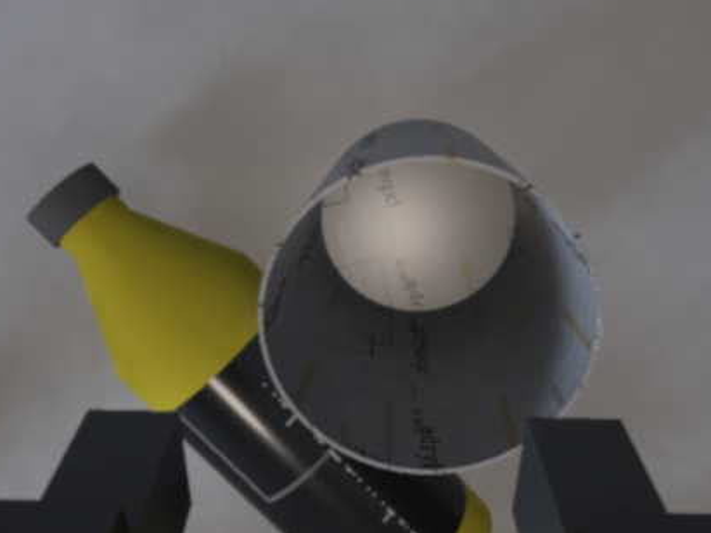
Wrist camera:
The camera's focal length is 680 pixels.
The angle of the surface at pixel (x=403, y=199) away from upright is 90 deg.
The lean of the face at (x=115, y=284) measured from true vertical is 65 deg.
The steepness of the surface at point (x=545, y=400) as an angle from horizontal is 89 deg.
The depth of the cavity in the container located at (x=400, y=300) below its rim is 102 mm.
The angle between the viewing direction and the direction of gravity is 18 deg.
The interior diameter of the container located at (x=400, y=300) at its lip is 78 mm.
